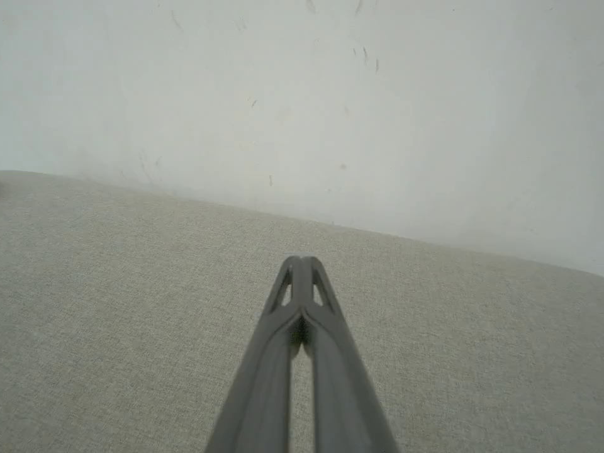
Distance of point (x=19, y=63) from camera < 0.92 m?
yes
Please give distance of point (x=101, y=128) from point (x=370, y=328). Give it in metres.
0.611 m
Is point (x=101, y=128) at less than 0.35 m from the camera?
no
